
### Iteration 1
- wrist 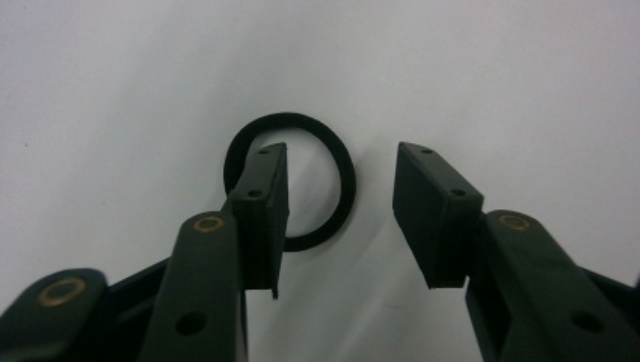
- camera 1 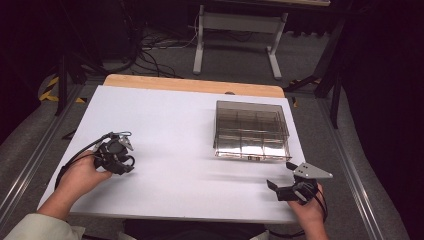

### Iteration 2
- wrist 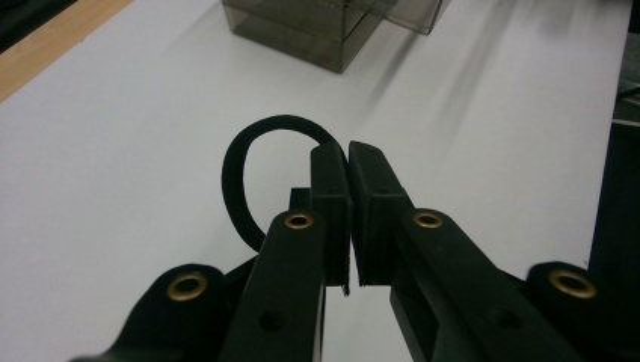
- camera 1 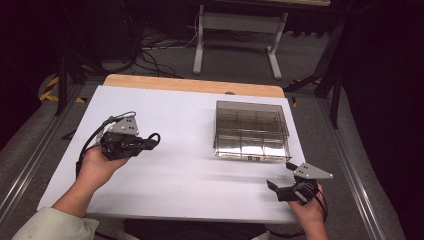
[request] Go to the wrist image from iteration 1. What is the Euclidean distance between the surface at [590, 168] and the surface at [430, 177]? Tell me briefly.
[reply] Approximately 7.7 centimetres.
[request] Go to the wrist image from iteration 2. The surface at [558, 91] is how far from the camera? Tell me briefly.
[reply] 29.6 centimetres from the camera.
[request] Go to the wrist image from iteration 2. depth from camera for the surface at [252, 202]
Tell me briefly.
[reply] Estimated at 25.3 centimetres.
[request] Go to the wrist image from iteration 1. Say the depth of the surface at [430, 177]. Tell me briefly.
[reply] Depth: 8.1 centimetres.
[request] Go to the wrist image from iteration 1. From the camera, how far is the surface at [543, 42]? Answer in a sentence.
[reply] It's 11.5 centimetres away.
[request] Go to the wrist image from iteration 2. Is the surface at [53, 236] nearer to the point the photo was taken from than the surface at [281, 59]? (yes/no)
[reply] yes
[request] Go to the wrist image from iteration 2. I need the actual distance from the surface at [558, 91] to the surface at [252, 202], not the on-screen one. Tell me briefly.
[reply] Somewhere around 28.9 centimetres.
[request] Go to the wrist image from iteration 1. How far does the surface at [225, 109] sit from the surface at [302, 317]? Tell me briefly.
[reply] Roughly 8.3 centimetres.
